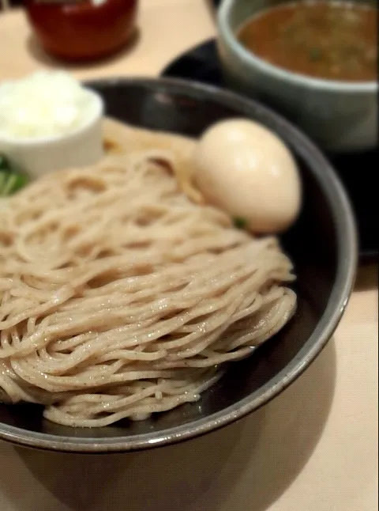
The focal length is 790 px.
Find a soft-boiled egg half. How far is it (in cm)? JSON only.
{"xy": [249, 175], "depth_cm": 32.3}
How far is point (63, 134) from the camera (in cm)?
33.2
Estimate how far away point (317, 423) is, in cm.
29.2
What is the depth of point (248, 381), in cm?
27.6
